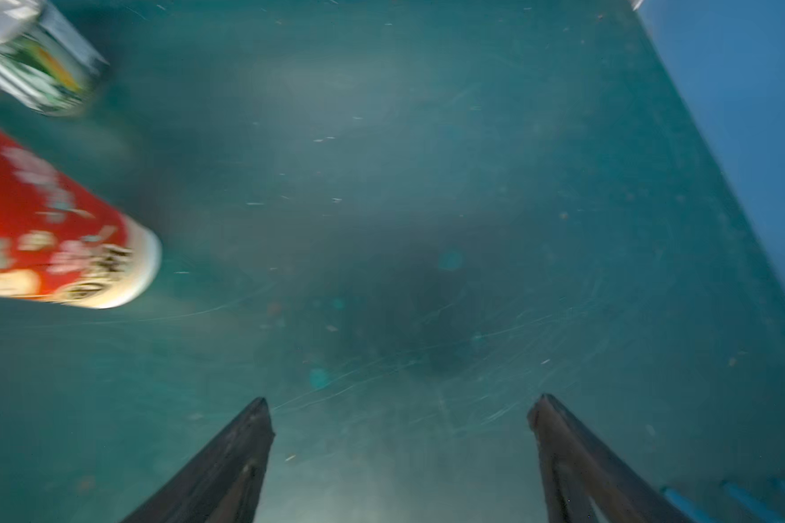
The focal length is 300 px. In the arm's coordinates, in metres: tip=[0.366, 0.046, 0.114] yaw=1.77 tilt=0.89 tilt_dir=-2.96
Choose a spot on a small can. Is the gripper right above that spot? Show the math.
Small can: at (40, 38)
Where the gripper would land: (392, 411)
Gap right in the picture ≈ -0.281 m
Gap up in the picture ≈ 0.243 m
Picture right, in the arm's axes = (cos(yaw), sin(yaw)) = (cos(1.77), sin(1.77)) = (-0.198, 0.980)
Picture up, in the arm's axes = (-sin(yaw), cos(yaw)) = (-0.980, -0.198)
Move = gap right × picture right + gap up × picture up = -0.281 × (-0.198, 0.980) + 0.243 × (-0.980, -0.198) = (-0.183, -0.323) m
New position = tip + move = (0.366, 0.046) + (-0.183, -0.323) = (0.183, -0.277) m
Distance to move = √((-0.183)² + (-0.323)²) = 0.371 m
Lined up (within 0.02 m)? 0.371 ≥ 0.02, so no
